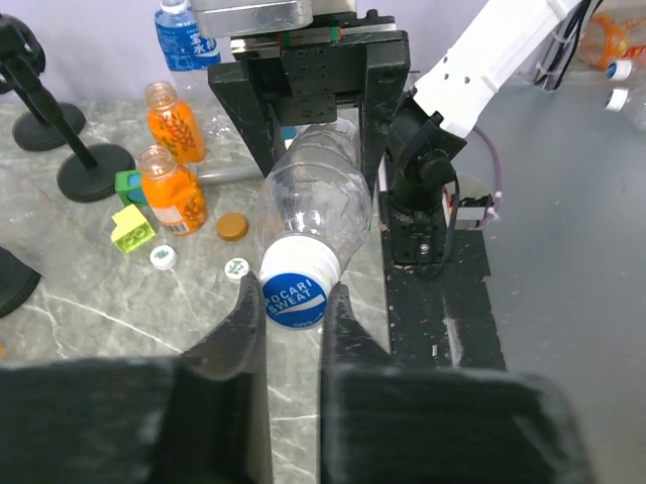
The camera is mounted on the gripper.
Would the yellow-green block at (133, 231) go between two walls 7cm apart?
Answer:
yes
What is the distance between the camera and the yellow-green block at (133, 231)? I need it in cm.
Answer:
approx. 49.9cm
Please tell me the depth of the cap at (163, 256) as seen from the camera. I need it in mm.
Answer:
approx. 492mm
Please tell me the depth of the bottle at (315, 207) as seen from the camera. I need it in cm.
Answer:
approx. 16.9cm
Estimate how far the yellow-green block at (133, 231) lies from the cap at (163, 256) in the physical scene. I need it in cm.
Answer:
approx. 5.2cm
